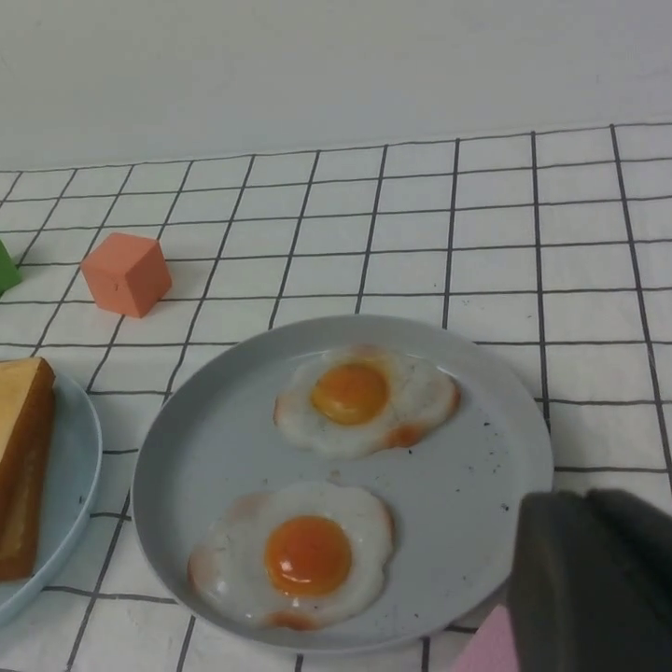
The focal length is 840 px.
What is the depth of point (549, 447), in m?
0.359
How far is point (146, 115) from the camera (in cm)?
62.0
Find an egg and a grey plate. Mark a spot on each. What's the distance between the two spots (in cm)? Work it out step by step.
Egg: pixel (290, 556), depth ≈ 35.4 cm
Grey plate: pixel (452, 483), depth ≈ 37.3 cm
Difference across the image ≈ 7.7 cm
Depth difference = 37.3 - 35.4 = 1.9 cm
Straight-line distance = √(difference across the image² + depth difference²) = √(7.7² + 1.9²) = 7.9 cm
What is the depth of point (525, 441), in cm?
37.4
